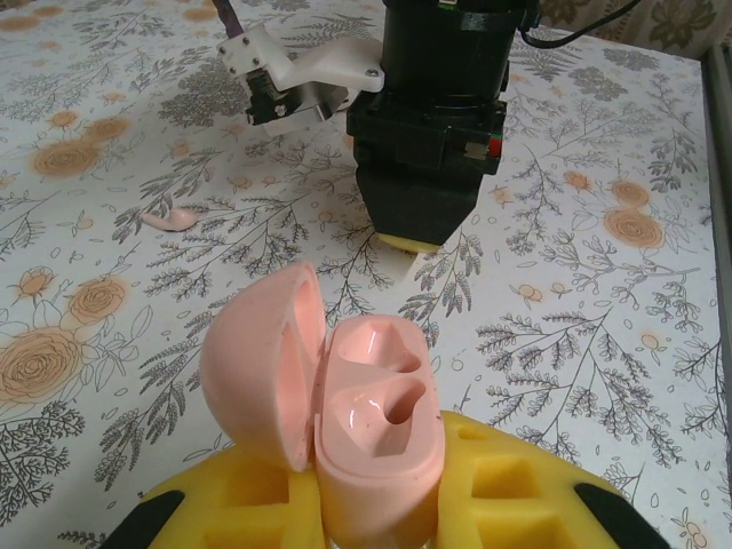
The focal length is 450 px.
Query: The surface at [212, 380] nearer to the lens than the surface at [54, 252]? Answer yes or no.
Result: Yes
Query: Need depth of the surface at [366, 329] from the camera. No need to be exact. Don't use digits.
Result: Four inches
Query: If you measured straight from the surface at [366, 329] to the surface at [120, 25] with a ruler, what would you get? No need to be exact. Don't use digits.
Result: Twenty-one inches
Query: Estimate the depth separation of the surface at [111, 348] relative to the surface at [368, 511]. No need to be exact. Don't use digits.
Result: Six inches
